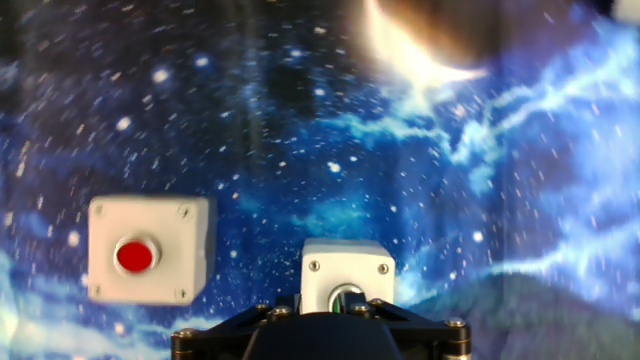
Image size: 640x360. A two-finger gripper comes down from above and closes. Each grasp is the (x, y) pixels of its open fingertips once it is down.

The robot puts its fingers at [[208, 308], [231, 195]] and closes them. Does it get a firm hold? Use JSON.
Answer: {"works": false, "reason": "slips"}

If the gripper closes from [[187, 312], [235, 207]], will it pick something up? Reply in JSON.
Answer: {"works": false, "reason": "slips"}

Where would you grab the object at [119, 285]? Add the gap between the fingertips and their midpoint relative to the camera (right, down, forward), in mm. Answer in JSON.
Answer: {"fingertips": [[150, 304], [154, 190]], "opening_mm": 87, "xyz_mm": [-129, 46, 341]}

